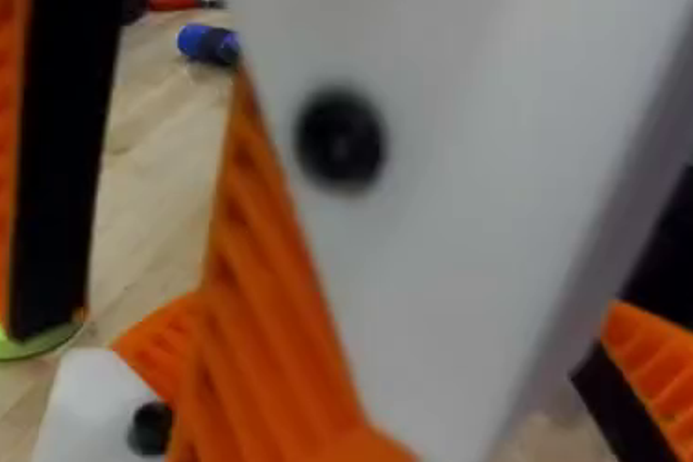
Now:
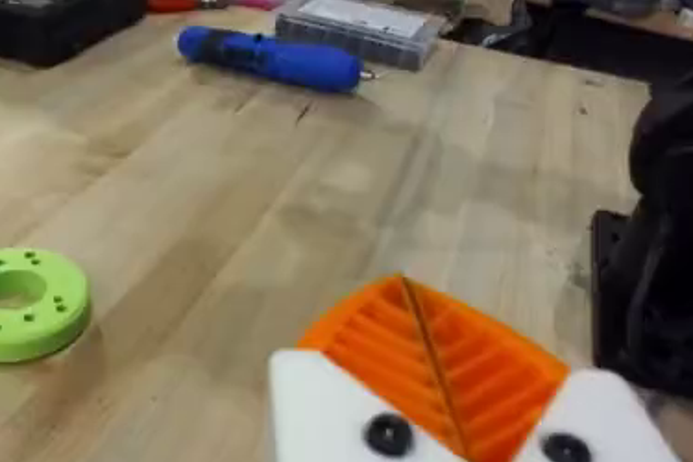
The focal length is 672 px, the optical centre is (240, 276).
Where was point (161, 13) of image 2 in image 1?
[161, 11]
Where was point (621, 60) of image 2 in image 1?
hidden
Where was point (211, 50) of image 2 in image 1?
[210, 49]
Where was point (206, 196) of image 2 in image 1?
[204, 195]
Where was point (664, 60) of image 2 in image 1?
hidden
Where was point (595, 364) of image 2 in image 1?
hidden
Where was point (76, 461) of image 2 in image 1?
hidden
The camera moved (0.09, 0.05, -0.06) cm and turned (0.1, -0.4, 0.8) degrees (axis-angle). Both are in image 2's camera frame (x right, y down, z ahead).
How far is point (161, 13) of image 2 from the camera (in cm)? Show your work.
In image 1: (161, 11)
Lens distortion: small
Corrected for the turn = (161, 11) rotated by (-0.1, 0.4, -0.8) degrees = (162, 14)
Parallax in x = 162 − 161 = 1 px, too small to triangulate
Estimated depth ≈ 88.7 cm
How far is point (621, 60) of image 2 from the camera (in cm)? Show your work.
In image 1: hidden, so can't triangulate
Estimated depth ≈ 156.4 cm
